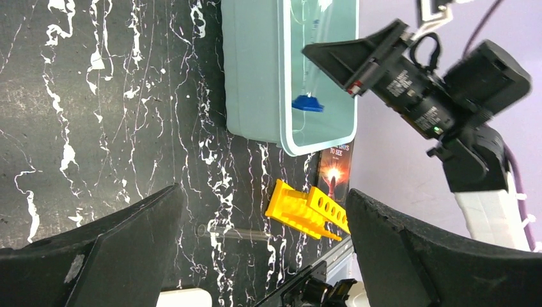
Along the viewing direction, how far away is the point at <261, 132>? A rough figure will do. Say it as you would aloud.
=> Thirty-nine centimetres
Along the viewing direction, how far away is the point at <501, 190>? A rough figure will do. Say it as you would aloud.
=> Thirty-two centimetres
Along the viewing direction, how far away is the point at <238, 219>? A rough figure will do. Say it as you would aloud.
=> Fifty centimetres
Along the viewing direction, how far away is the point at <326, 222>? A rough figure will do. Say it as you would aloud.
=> Seventy centimetres
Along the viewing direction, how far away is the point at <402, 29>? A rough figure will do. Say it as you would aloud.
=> Thirty-two centimetres
